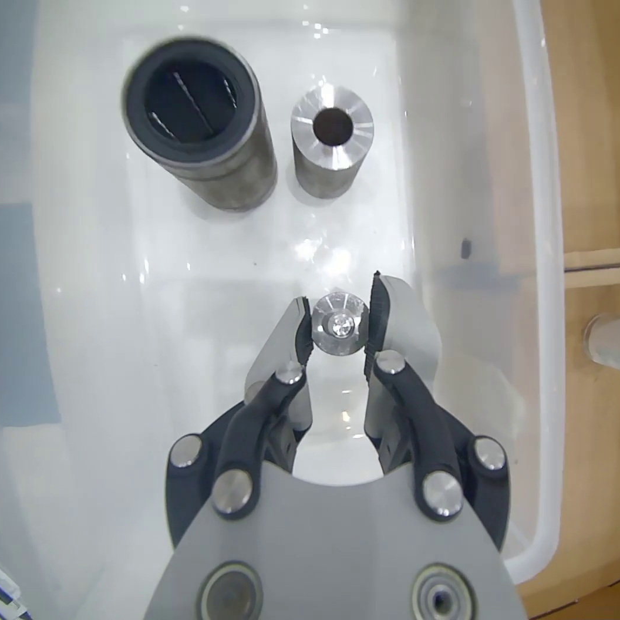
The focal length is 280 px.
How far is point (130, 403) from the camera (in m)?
0.169
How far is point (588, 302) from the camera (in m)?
0.210
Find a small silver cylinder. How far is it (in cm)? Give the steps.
Location: (332, 123)
Edge pixels: (293, 144), (373, 136)
Apparent size = sqrt((373 - 293)^2 + (144 - 136)^2) = 80 px
Physical size ≈ 3.7 cm
Depth = focal length * physical size / apparent size = 280 * 3.7 / 80 = 12.9 cm
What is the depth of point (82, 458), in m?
0.166
